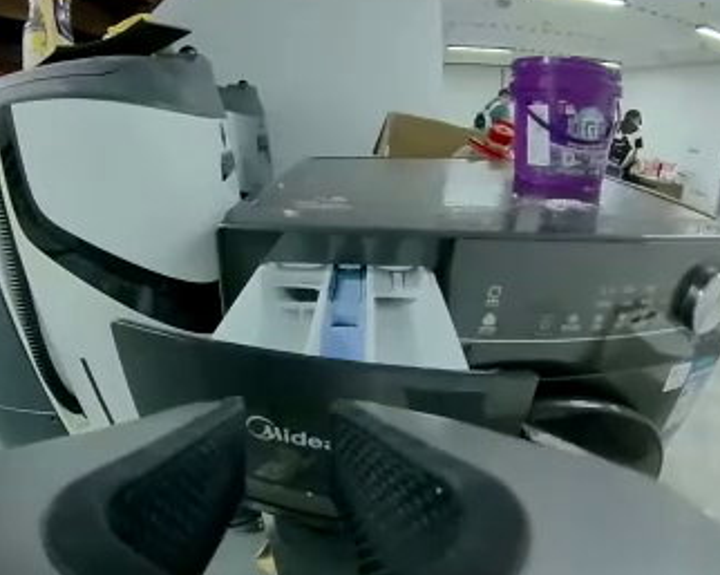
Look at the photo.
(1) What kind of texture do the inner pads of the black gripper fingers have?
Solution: A fine, bumpy grid-like texture
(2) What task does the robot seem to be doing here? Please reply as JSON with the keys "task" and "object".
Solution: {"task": "opening or closing the detergent drawer", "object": "washing machine"}
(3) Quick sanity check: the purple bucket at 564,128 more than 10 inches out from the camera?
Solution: yes
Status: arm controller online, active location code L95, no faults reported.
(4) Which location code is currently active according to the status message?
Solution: L95
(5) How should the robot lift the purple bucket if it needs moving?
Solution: Keep it upright and support it securely
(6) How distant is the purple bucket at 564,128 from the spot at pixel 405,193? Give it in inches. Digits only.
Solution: 9.6
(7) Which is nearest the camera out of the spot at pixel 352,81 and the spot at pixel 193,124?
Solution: spot at pixel 193,124
